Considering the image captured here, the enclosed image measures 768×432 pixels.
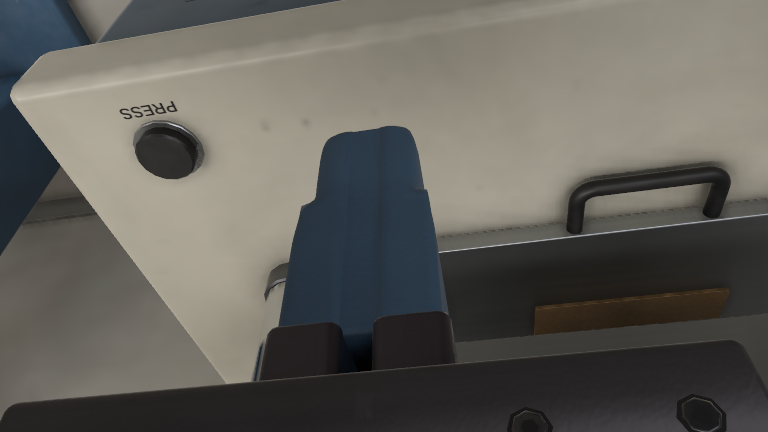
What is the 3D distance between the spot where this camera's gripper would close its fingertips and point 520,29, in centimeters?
22.8

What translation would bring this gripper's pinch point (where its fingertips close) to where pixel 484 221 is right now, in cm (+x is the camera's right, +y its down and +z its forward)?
(8.0, 1.0, 29.7)

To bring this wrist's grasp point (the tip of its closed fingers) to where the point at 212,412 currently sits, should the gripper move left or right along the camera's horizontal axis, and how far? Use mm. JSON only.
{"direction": "left", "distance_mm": 21}

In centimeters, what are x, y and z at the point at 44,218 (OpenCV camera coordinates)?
(-95.5, 0.7, 152.8)

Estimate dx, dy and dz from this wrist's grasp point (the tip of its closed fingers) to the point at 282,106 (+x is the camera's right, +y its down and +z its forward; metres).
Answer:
(-0.066, -0.066, 0.224)

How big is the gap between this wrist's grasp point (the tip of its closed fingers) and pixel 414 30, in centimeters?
21.6

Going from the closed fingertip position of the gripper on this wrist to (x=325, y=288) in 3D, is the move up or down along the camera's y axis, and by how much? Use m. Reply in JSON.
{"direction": "down", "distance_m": 0.017}

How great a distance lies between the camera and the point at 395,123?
1.194 feet

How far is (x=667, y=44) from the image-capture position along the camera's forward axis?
12.76 inches

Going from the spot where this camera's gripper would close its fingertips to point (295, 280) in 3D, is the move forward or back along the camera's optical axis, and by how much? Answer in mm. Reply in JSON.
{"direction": "back", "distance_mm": 42}

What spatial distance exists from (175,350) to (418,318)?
3.849 feet

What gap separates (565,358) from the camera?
0.212 feet

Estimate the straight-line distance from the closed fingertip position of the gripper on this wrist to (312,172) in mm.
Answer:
269

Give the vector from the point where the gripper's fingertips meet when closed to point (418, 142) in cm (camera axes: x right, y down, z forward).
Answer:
(2.4, -4.5, 24.4)

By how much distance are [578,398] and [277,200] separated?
0.369 m

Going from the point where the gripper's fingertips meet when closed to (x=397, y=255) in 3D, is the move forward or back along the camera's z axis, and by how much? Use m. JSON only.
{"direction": "back", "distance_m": 0.042}

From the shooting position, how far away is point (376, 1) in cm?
34.7

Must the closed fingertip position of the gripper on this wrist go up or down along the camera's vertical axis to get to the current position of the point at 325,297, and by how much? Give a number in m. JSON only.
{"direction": "down", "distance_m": 0.019}

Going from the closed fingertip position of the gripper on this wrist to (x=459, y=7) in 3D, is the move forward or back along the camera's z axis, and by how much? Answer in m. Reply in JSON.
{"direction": "forward", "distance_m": 0.189}

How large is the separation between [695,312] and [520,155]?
9.31 inches
